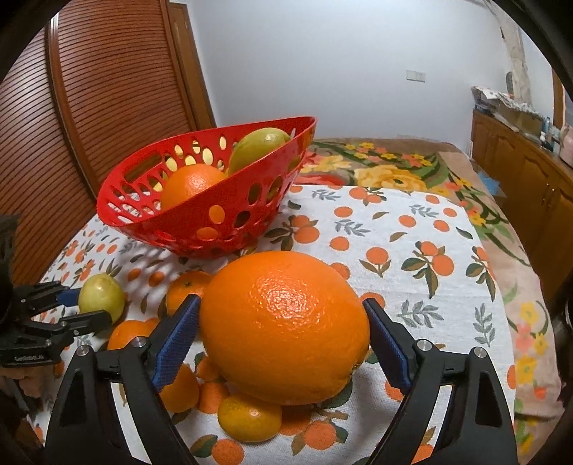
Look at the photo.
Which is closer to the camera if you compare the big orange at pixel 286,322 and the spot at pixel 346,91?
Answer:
The big orange at pixel 286,322
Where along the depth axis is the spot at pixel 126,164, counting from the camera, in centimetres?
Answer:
22.4 centimetres
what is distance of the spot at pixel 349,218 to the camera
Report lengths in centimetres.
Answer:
22.7 centimetres
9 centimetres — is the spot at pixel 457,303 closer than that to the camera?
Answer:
No
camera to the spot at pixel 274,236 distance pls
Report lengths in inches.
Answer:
8.8 inches
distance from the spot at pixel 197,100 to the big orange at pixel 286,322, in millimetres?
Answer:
2179 millimetres
